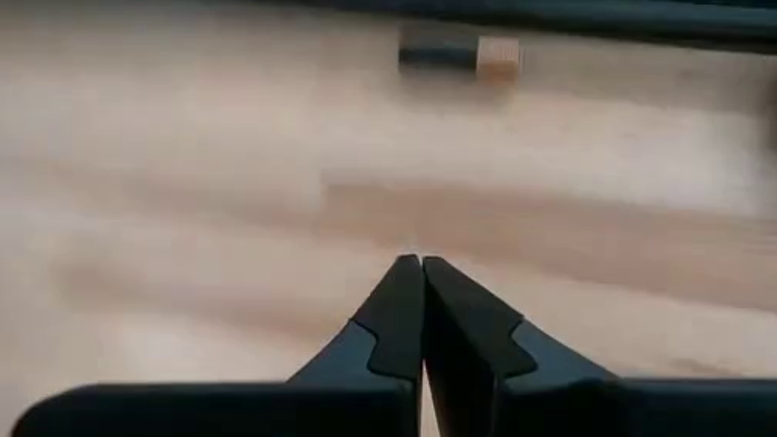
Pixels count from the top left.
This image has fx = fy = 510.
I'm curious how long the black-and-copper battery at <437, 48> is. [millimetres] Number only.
49
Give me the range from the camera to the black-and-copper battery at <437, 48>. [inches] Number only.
8.1
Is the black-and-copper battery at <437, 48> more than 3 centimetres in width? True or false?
False.
